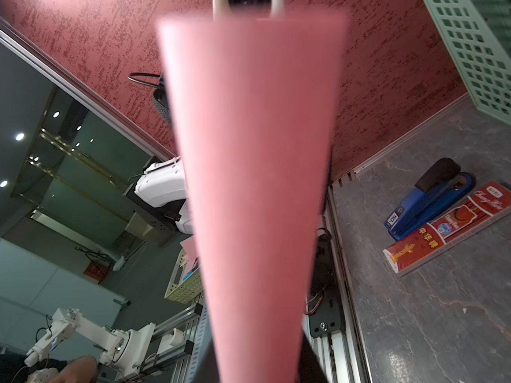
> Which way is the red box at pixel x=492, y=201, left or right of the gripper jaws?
right
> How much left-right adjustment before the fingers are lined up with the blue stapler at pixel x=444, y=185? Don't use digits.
thirty-one centimetres right
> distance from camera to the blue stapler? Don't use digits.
forty-one centimetres
